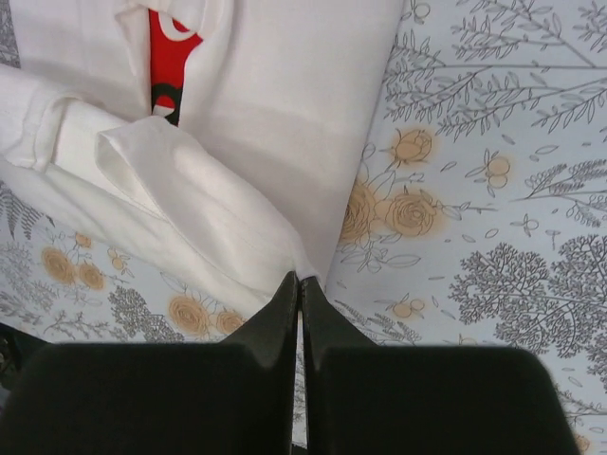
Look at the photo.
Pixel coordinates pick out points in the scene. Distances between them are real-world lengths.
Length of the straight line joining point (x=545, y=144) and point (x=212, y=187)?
About 16.2 cm.
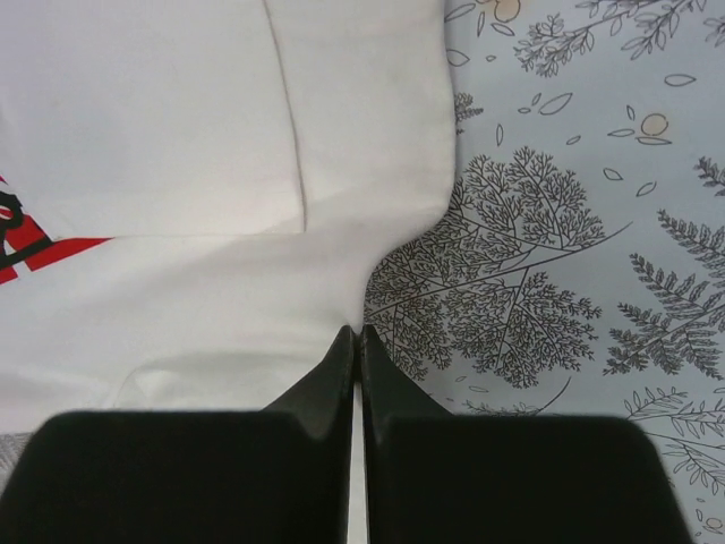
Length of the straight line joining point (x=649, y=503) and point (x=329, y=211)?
About 17.7 cm.
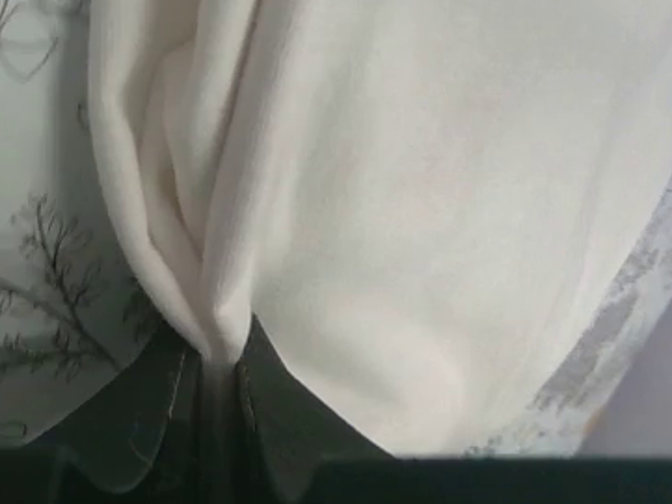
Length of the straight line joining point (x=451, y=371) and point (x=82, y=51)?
About 13.5 cm.
